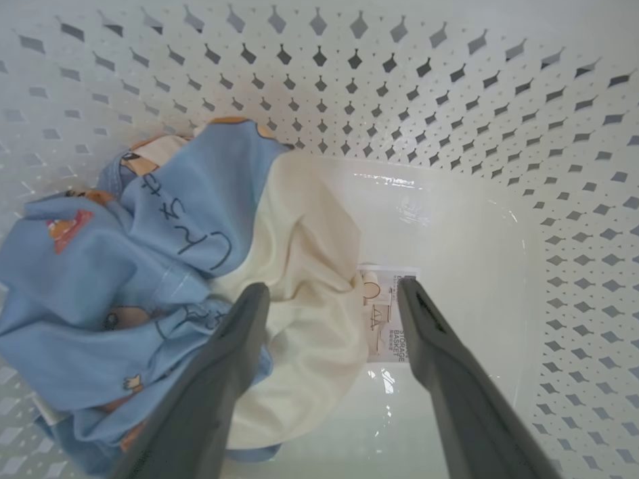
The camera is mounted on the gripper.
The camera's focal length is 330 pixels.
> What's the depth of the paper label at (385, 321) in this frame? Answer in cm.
21.2 centimetres
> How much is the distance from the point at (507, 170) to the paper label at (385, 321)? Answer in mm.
116 millimetres
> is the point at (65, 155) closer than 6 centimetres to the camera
nope
